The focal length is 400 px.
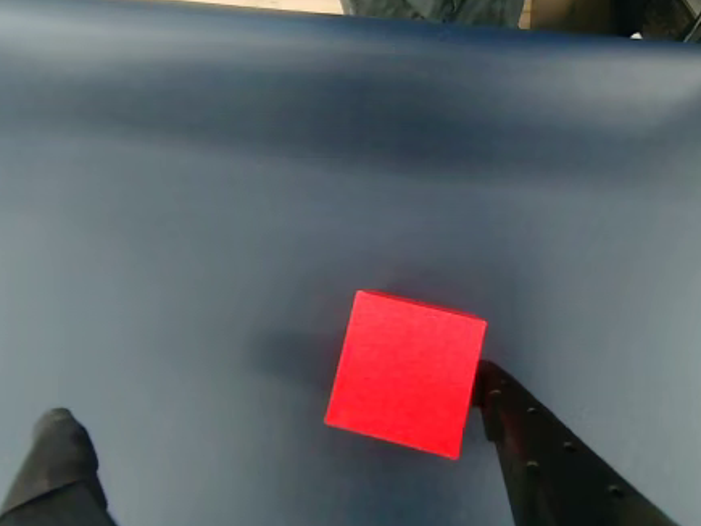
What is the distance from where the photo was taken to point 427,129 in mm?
133

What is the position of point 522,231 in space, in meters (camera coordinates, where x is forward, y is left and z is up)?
(0.126, -0.058, 0.010)

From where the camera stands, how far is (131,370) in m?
0.148

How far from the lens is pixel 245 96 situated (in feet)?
0.473

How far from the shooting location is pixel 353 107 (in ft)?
0.452

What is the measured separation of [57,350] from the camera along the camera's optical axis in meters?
0.153

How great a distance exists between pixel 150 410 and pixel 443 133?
0.137m

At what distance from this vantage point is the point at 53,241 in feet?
0.511

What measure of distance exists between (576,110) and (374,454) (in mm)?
132

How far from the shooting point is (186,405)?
144 mm

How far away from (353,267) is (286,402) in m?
0.050

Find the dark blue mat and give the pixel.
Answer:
(218, 183)

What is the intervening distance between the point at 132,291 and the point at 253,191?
5.5cm

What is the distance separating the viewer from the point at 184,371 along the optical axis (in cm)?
14.5

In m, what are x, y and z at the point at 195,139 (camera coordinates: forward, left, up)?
(0.147, 0.054, 0.044)

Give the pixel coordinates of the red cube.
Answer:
(406, 371)
